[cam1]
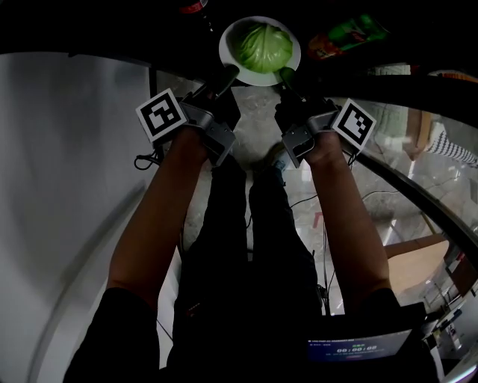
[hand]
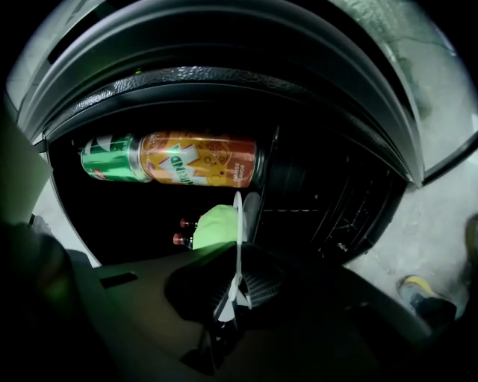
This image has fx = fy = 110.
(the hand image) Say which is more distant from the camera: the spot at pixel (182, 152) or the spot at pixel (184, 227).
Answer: spot at pixel (184, 227)
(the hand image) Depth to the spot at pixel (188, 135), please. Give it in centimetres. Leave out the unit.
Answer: 7.8
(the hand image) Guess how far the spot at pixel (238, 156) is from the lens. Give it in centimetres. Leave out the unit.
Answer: 8.3
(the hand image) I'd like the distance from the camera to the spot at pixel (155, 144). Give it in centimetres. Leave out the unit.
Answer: 7.7
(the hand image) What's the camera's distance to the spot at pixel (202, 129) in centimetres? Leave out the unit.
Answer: 8.0
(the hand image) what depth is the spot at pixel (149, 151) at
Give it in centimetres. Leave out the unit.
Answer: 7.7
